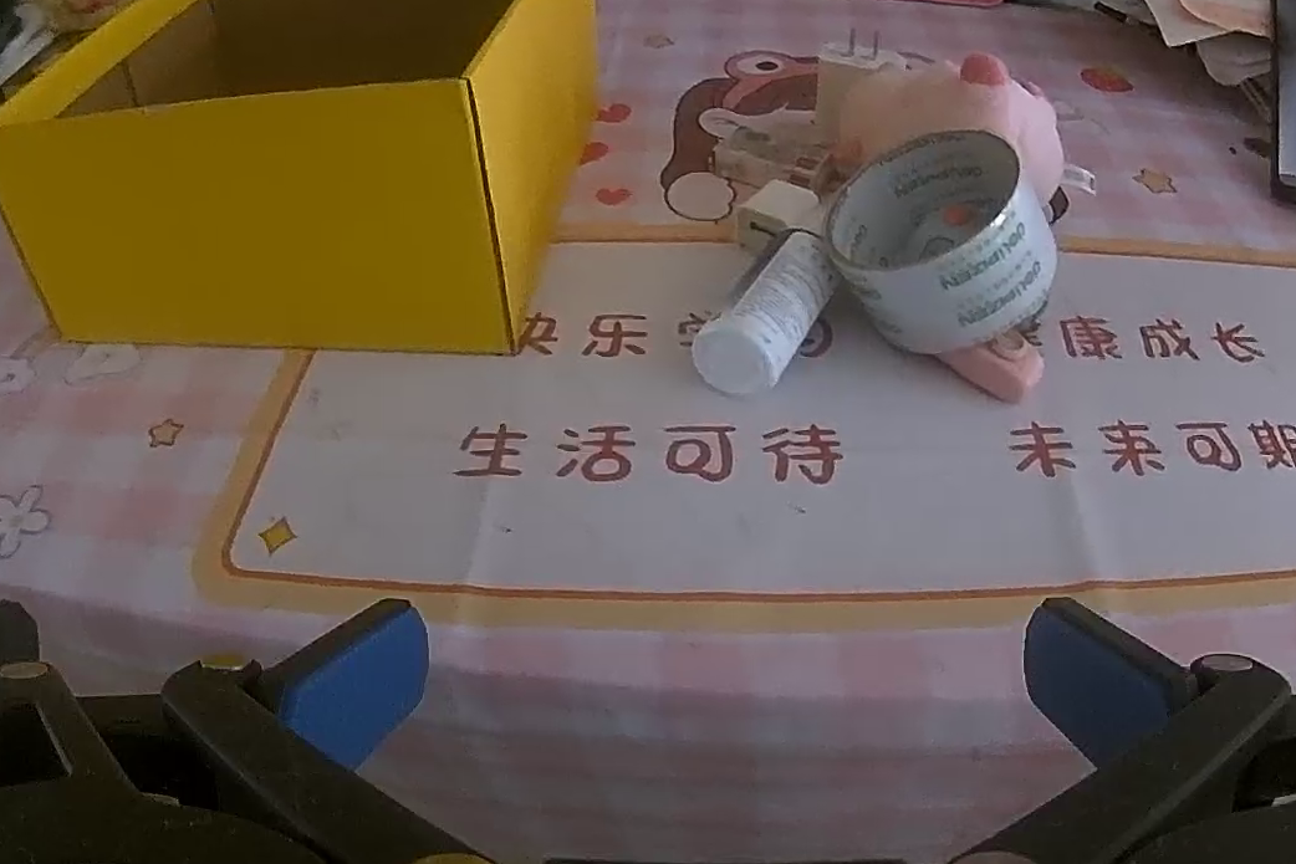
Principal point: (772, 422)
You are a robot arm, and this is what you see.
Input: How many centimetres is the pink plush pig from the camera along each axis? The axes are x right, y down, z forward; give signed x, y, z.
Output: [7.8, -12.8, 40.8]
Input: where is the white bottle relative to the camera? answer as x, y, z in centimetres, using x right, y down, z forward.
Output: [0.7, -1.2, 32.9]
